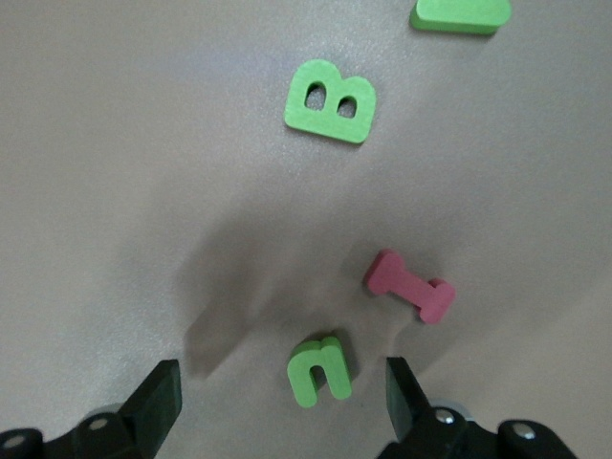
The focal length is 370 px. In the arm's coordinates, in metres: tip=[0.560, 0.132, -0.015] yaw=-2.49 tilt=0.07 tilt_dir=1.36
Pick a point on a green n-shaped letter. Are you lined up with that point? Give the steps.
Green n-shaped letter: pixel (337, 367)
Going straight down, the gripper lands at: (283, 365)
Gap right in the picture ≈ 0.024 m
Gap up in the picture ≈ 0.008 m
Picture right, in the arm's axes = (cos(yaw), sin(yaw)) = (cos(-2.49), sin(-2.49)) = (-0.795, -0.606)
Picture up, in the arm's axes = (-sin(yaw), cos(yaw)) = (0.606, -0.795)
Move = gap right × picture right + gap up × picture up = 0.024 × (-0.795, -0.606) + 0.008 × (0.606, -0.795) = (-0.014, -0.021) m
New position = tip + move = (0.560, 0.132) + (-0.014, -0.021) = (0.546, 0.111) m
Length of the move = √((-0.014)² + (-0.021)²) = 0.025 m
Lined up (within 0.02 m)? 0.025 ≥ 0.02, so no
